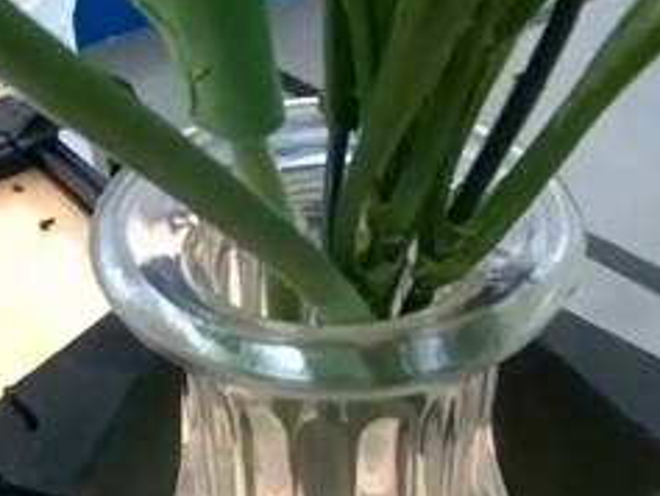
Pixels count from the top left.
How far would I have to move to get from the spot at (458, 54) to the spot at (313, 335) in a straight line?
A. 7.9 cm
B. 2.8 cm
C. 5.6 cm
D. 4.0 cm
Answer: B
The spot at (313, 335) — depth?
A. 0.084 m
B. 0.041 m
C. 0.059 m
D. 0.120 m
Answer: A
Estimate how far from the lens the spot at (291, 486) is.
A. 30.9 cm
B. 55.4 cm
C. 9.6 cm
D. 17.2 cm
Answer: C
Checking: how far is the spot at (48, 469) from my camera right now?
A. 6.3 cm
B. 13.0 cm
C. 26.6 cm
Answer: A
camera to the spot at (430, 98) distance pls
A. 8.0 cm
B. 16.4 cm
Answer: A
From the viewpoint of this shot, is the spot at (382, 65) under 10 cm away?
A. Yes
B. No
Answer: A
